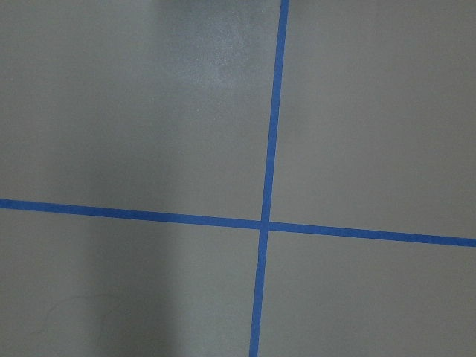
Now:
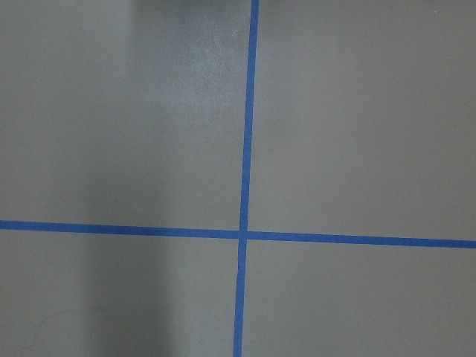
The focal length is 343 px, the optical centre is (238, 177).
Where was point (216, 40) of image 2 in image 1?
[244, 16]
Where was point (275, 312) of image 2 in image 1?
[295, 307]
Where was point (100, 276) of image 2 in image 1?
[113, 262]
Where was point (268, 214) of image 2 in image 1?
[292, 205]
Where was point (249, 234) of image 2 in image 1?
[271, 225]
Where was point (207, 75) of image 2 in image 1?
[233, 53]
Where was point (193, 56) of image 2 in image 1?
[219, 32]
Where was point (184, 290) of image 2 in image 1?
[201, 280]
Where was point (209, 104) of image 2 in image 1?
[234, 85]
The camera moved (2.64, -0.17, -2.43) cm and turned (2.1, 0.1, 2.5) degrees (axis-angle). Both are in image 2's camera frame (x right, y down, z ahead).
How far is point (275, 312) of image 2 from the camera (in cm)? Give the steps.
Same point in image 1: (295, 307)
Lens distortion: small
Corrected for the turn = (295, 307) rotated by (-2.1, -0.1, -2.5) degrees = (301, 319)
Shift in x = 301 - 275 = 26 px
Pixels from centre = 301 - 238 = 63 px
Depth = (focal length * move right - pixels from centre * move ahead) / shift = (343 * 2.64 - 63 * (-2.43)) / 26 = (905.52 - (-153.09)) / 26 = 1058.61 / 26 = 40.7 cm
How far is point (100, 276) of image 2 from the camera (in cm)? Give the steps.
Same point in image 1: (113, 262)
Lens distortion: small
Corrected for the turn = (113, 262) rotated by (-2.1, -0.1, -2.5) degrees = (115, 281)
Shift in x = 115 - 100 = 15 px
Pixels from centre = 115 - 238 = -123 px
Depth = (focal length * move right - pixels from centre * move ahead) / shift = (343 * 2.64 - (-123) * (-2.43)) / 15 = (905.52 - 298.89) / 15 = 606.63 / 15 = 40.4 cm
